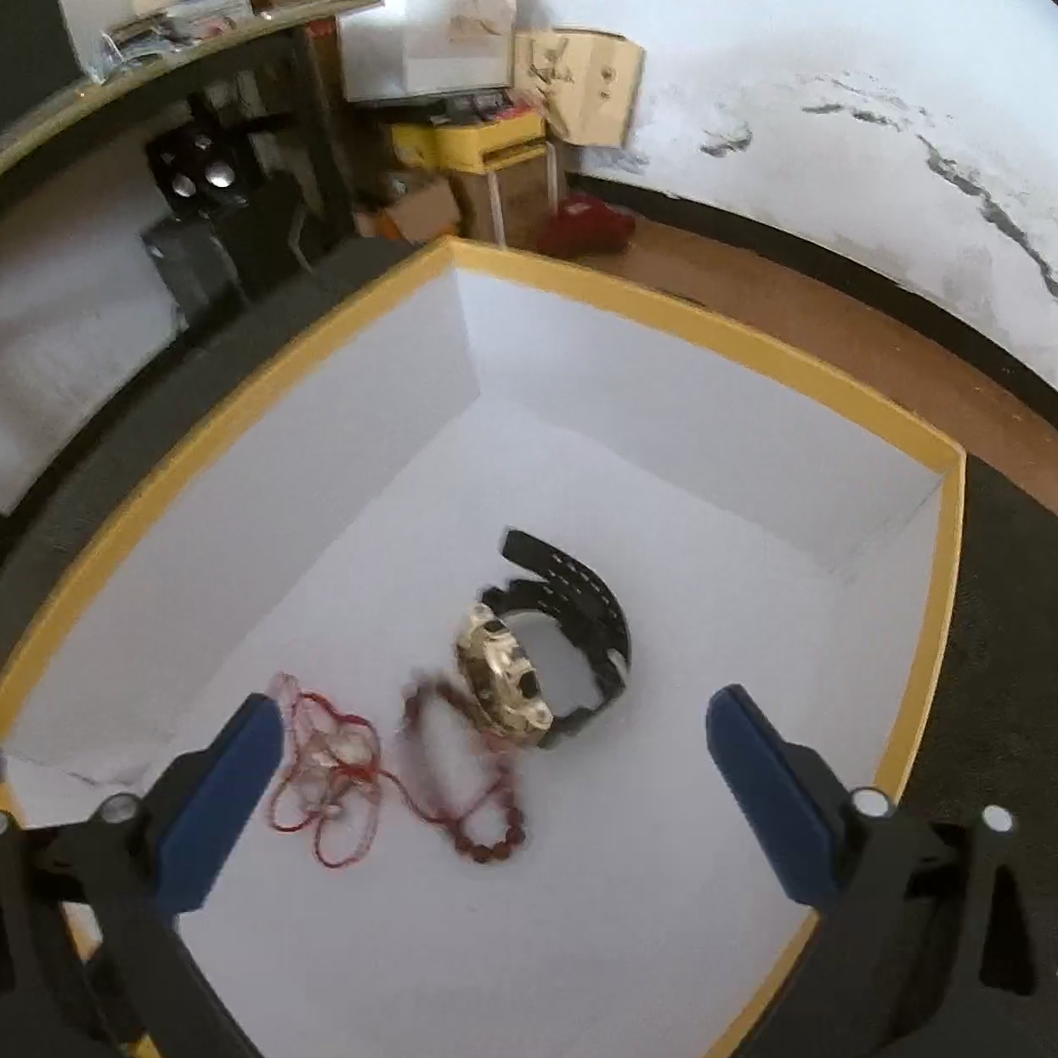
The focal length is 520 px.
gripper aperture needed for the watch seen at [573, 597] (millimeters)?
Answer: 67
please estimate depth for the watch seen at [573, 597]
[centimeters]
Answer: 21.3
